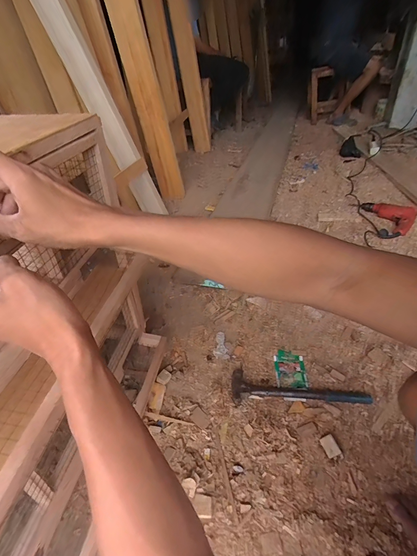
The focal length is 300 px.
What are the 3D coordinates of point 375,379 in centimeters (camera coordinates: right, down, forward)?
(43.6, 26.5, 78.0)

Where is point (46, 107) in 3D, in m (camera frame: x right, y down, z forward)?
(-0.770, -0.811, 1.429)

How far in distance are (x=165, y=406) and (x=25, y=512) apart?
0.356m

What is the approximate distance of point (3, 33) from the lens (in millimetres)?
1224

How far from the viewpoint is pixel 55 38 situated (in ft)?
3.681

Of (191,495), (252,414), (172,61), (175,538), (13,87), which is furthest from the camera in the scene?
(172,61)

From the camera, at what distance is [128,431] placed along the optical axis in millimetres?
245

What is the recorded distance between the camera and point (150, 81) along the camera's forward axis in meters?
1.421

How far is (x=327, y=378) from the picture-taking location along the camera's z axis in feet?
2.601

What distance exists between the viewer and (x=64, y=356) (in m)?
0.240

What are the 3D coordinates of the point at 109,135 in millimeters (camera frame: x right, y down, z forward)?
(-436, -627, 1320)

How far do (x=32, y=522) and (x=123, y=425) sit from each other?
0.389 metres

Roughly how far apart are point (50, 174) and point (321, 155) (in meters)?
2.397

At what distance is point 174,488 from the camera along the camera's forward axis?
0.253 m

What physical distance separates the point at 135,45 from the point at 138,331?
51.61 inches

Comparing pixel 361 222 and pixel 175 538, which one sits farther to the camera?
pixel 361 222

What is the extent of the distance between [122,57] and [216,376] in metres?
1.509

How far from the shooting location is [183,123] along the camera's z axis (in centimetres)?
251.9

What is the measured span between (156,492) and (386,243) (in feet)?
4.346

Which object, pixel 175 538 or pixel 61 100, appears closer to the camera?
pixel 175 538

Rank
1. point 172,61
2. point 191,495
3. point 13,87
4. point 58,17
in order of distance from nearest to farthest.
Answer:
1. point 191,495
2. point 58,17
3. point 13,87
4. point 172,61

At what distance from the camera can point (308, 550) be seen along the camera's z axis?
1.766 ft
